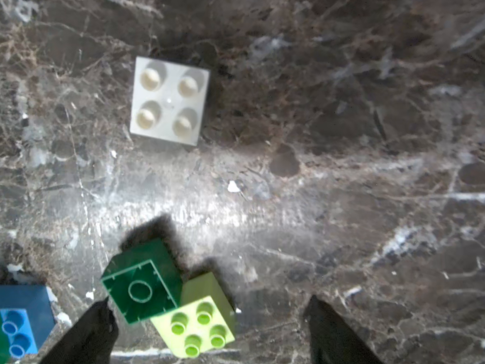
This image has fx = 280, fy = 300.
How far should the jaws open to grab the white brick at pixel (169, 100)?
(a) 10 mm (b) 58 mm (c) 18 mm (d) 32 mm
d
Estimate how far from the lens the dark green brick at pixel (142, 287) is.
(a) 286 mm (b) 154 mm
b
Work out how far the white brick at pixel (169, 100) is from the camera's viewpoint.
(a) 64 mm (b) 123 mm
b
